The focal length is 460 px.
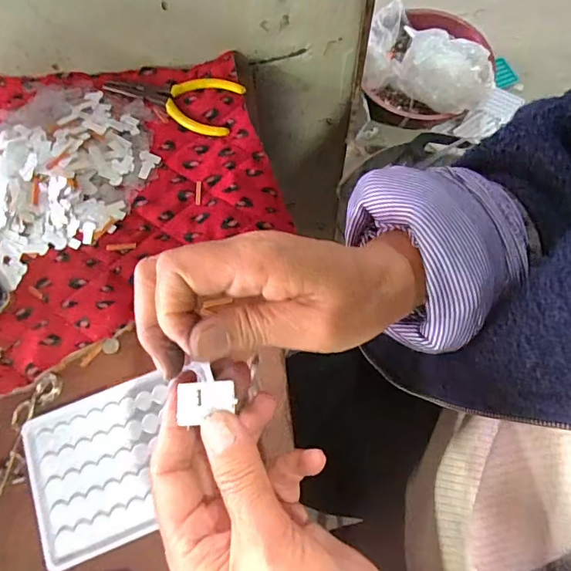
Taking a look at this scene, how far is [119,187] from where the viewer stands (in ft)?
1.233

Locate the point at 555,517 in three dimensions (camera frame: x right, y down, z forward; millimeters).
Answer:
(143, 123, 244)

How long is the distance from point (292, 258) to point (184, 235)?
17.3 cm

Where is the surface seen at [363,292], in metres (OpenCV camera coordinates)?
(0.038, 0.004, 0.221)

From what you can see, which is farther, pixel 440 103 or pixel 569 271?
pixel 440 103

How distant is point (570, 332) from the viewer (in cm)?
22.4

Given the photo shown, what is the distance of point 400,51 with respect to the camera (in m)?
1.342

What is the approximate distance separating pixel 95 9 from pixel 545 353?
1.345 ft

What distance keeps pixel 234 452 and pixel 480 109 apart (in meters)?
1.280

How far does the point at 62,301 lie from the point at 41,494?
0.131 meters

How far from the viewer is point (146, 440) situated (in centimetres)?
30.6

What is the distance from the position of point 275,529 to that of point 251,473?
0.081 feet

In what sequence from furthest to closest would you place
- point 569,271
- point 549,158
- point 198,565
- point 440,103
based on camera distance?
point 440,103, point 549,158, point 569,271, point 198,565

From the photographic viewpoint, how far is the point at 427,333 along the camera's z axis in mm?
259

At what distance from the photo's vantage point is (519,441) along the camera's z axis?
0.270 m

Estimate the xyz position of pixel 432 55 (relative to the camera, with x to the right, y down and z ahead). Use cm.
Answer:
(37.3, -58.4, 116.9)

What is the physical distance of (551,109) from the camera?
0.945 feet

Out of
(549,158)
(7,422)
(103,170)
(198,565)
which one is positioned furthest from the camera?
(103,170)

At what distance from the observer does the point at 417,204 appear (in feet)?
0.871

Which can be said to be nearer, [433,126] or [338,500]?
[338,500]

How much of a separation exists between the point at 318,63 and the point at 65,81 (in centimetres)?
23.4

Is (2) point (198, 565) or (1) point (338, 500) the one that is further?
(1) point (338, 500)

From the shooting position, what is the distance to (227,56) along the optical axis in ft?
1.356
